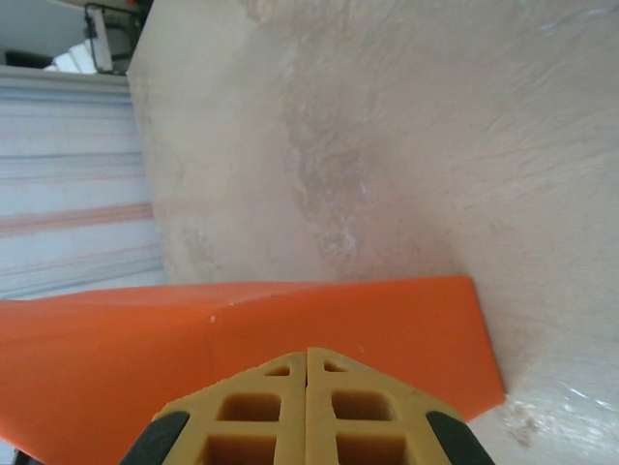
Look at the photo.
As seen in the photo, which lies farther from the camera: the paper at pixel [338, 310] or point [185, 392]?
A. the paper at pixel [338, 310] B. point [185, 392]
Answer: A
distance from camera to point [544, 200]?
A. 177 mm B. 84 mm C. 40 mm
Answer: A
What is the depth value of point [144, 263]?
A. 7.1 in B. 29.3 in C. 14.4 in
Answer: B
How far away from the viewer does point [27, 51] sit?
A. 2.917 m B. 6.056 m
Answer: A
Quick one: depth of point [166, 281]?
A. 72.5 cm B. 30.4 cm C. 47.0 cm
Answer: A
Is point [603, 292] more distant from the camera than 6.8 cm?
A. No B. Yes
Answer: B
